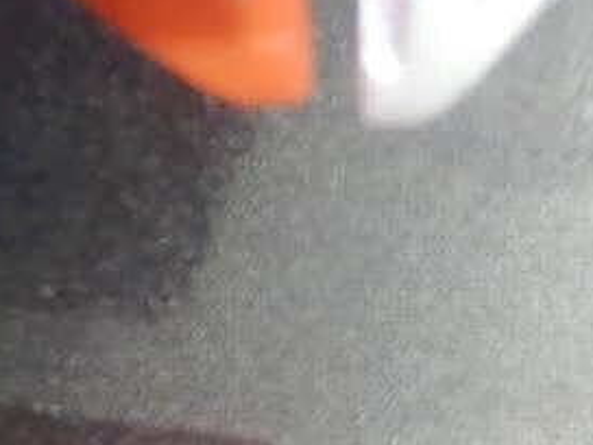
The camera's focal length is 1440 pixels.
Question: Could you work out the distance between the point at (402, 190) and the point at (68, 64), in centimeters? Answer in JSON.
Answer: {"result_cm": 1.4}

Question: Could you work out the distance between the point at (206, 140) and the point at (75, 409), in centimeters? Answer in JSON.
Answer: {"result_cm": 1.2}

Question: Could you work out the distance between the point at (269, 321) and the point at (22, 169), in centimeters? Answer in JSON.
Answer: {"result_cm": 1.1}

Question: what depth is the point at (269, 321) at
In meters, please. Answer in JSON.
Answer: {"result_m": 0.057}

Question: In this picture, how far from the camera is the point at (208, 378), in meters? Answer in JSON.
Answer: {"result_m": 0.057}

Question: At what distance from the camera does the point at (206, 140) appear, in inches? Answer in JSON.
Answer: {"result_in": 2.2}

